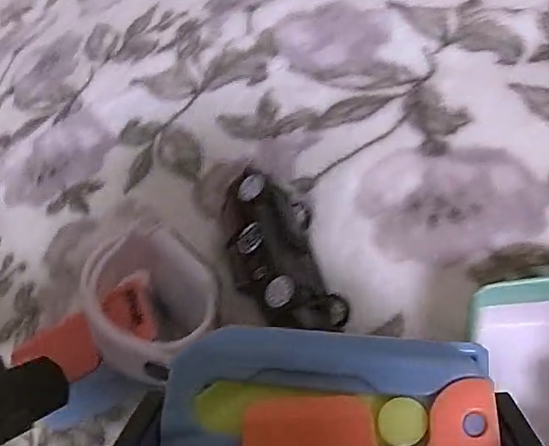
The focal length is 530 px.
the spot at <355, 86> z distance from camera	9.7in.
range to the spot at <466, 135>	8.5in.
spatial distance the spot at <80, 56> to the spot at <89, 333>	8.8in.
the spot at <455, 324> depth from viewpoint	6.9in.
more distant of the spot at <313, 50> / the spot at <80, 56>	The spot at <80, 56>.
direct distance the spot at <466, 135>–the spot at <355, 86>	2.4in.
